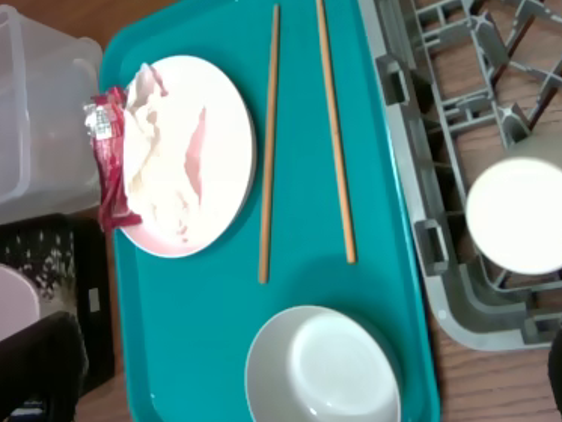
[INFO] the crumpled tissue located at (158, 131) offset left or right of the gripper (cm; positive means right): -14.7
[INFO] approach-axis distance from the fingertips to the crumpled tissue located at (158, 131) (cm): 35.0
